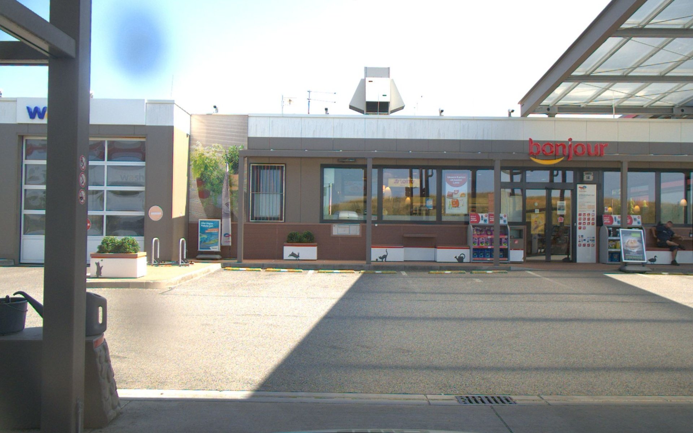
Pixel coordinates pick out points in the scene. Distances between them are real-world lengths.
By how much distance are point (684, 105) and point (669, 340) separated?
1363 centimetres

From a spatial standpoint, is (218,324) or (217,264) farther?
(217,264)

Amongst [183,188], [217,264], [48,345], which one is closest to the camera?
[48,345]

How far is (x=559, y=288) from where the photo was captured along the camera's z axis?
12.4m

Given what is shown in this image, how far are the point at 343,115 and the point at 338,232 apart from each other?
3525 mm

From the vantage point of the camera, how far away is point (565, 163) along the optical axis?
18.4 m

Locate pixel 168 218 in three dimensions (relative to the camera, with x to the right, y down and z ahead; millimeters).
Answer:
(-5199, 144, 16502)

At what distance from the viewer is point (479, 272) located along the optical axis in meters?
15.8

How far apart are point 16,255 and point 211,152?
20.1 ft

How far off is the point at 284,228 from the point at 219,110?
4.13 m

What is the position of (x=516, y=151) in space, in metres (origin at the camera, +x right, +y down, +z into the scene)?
(5.18, -1.84, 18.37)

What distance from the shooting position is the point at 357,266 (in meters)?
16.5

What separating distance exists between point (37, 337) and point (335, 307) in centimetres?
595

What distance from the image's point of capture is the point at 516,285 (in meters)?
13.0

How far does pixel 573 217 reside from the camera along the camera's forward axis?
18428mm

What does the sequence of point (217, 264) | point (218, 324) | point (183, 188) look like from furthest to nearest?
1. point (183, 188)
2. point (217, 264)
3. point (218, 324)

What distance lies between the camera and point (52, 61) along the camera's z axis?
3758 mm

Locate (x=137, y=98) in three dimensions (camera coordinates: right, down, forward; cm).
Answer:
(-604, -307, 1639)

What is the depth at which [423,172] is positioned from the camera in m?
22.3

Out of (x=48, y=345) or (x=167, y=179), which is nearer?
(x=48, y=345)

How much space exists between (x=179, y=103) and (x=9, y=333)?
44.5 ft

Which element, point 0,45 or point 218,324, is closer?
point 0,45

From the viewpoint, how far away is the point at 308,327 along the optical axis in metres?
8.10
